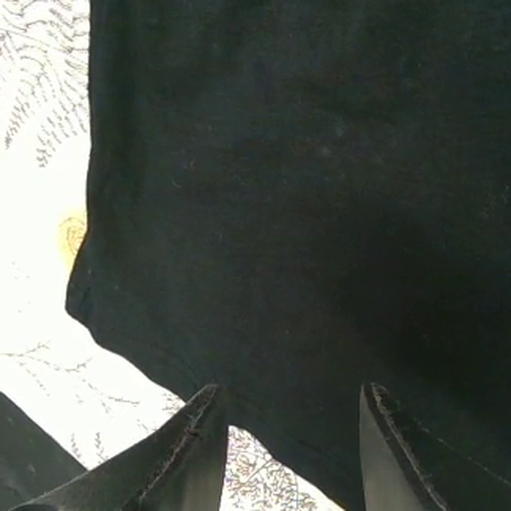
How far do I shift left or right to line up with the black fabric at pixel 369,139 in centimetres?
Answer:
The left/right displacement of the black fabric at pixel 369,139 relative to the tool tip is 2.0 cm right.
How much more forward travel do the fingers need to be level with the black fabric at pixel 369,139 in centimetres?
Answer:
Counting only the direction the gripper points, the black fabric at pixel 369,139 is ahead of the jaw tips by 6.4 cm.
